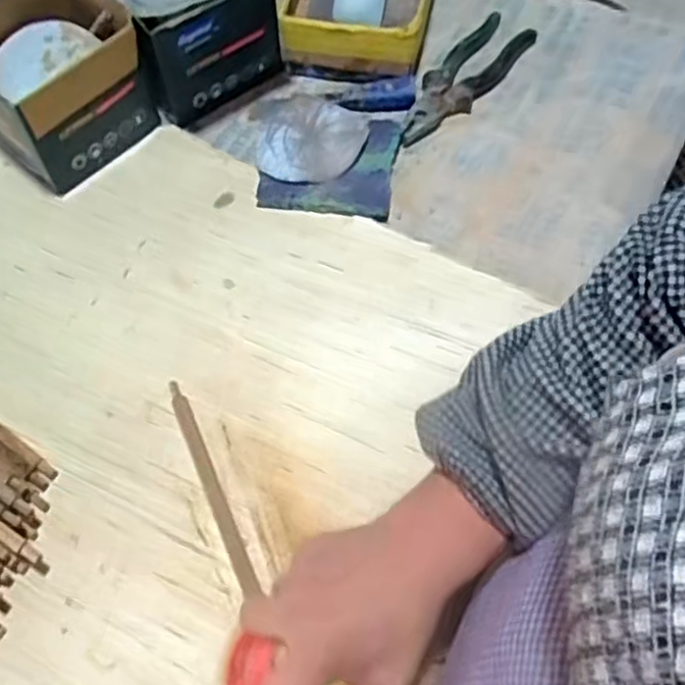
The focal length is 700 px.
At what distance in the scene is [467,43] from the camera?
73.1 centimetres

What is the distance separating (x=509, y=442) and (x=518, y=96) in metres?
0.46

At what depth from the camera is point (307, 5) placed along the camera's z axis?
2.444ft

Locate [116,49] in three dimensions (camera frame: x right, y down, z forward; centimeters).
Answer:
(-19.5, -25.2, 60.4)

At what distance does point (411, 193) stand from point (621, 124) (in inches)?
8.17

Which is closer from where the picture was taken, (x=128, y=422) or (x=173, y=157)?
(x=128, y=422)

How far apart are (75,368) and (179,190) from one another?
197mm

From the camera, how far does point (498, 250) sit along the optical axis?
2.032 feet

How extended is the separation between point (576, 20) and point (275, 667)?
0.67 metres

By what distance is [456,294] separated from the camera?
1.963 ft

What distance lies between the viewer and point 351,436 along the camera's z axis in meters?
0.54

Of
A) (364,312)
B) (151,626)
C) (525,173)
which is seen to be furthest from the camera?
(525,173)

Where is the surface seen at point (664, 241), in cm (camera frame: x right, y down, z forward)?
(14.5, -4.5, 32.9)

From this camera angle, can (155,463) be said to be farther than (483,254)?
No

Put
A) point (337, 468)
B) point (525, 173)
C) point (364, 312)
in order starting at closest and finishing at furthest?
point (337, 468) < point (364, 312) < point (525, 173)

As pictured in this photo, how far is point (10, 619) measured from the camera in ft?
1.58

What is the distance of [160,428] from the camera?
1.804 ft

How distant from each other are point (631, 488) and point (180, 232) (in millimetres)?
490

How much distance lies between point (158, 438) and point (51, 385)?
0.11 meters

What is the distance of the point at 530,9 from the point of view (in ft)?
2.45

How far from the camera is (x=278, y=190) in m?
0.64

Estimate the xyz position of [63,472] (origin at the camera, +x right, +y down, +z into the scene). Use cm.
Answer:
(-21.8, 10.2, 53.3)
